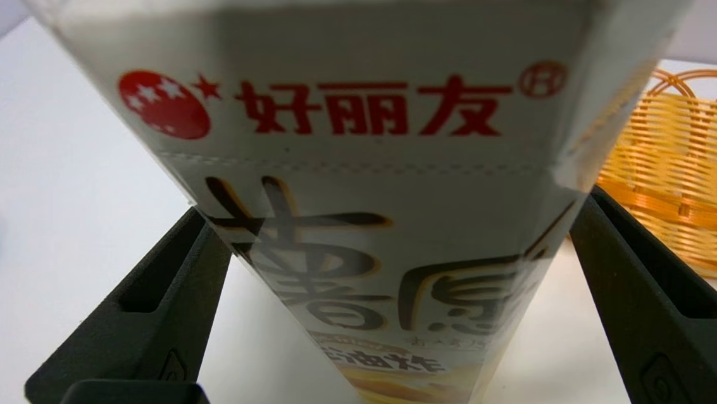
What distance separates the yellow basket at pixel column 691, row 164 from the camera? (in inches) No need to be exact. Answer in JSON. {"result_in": 9}
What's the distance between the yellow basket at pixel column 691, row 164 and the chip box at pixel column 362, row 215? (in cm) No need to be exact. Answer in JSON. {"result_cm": 24}
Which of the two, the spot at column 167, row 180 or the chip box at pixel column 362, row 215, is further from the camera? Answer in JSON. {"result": "spot at column 167, row 180"}
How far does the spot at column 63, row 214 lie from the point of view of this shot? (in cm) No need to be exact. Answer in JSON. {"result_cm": 32}
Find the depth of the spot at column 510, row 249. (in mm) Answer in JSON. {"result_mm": 60}
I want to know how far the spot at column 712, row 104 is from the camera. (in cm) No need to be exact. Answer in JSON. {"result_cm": 22}
